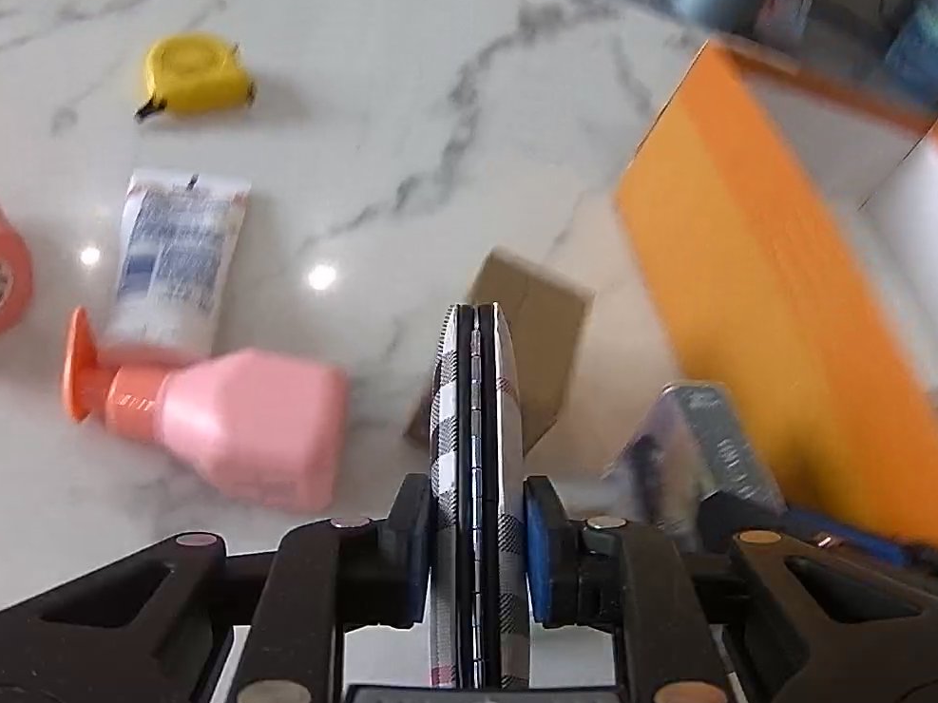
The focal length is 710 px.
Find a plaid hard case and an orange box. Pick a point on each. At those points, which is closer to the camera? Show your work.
Plaid hard case: at (477, 448), depth ≈ 13.7 cm
Orange box: at (787, 296), depth ≈ 28.2 cm
Depths: 13.7 < 28.2
Answer: plaid hard case
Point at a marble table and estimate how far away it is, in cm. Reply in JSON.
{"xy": [387, 89], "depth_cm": 40.7}
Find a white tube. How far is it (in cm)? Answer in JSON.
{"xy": [182, 259], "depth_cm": 26.4}
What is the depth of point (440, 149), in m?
0.390
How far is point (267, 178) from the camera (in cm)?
33.6
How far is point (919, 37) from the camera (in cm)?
207.9
